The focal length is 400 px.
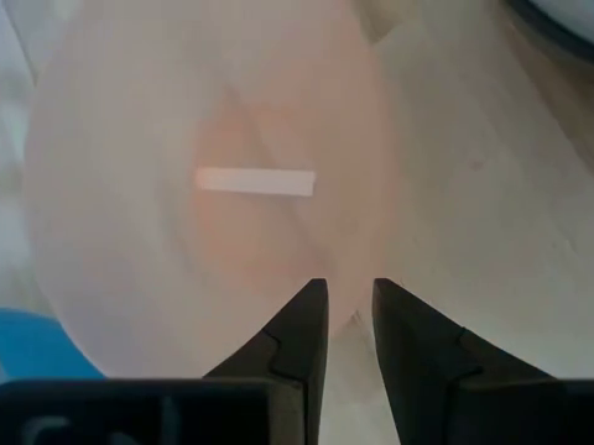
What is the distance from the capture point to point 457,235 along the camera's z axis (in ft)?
0.54

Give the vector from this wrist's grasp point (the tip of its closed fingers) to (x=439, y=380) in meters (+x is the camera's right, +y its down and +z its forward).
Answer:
(0.008, 0.007, -0.043)

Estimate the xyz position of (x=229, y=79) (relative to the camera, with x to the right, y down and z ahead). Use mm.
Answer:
(-36, -77, 221)

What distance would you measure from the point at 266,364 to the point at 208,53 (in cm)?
20.7

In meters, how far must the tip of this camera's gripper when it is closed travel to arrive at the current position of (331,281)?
0.09

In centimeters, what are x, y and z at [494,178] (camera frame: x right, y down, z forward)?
(8.0, -1.8, 15.9)

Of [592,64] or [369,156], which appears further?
[369,156]

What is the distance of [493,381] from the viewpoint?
0.183 feet

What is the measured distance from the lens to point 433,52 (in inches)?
6.71

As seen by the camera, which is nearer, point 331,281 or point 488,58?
point 488,58

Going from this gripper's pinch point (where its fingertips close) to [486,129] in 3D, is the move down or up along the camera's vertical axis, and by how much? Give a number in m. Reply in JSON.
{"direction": "up", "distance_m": 0.058}

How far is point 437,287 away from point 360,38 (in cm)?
11.8

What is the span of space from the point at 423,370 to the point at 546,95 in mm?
131

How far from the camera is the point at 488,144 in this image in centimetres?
16.0

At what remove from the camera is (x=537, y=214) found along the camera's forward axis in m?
0.15

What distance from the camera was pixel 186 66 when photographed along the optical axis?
23.3 centimetres

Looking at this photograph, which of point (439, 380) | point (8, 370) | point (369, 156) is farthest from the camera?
point (8, 370)

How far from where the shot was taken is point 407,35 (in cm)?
17.6

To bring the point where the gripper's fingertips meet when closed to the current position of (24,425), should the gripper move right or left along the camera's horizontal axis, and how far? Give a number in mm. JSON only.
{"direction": "left", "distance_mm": 41}

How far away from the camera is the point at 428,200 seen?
0.17 metres

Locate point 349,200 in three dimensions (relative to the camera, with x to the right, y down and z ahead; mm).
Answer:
(25, -10, 189)

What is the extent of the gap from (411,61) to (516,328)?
12.1 centimetres

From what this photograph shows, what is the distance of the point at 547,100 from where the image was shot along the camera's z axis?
0.492ft

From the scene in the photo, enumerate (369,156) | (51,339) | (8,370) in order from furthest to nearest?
1. (51,339)
2. (8,370)
3. (369,156)

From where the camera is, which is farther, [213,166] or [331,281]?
[213,166]

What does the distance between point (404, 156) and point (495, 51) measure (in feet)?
0.18

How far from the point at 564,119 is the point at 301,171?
0.11 m
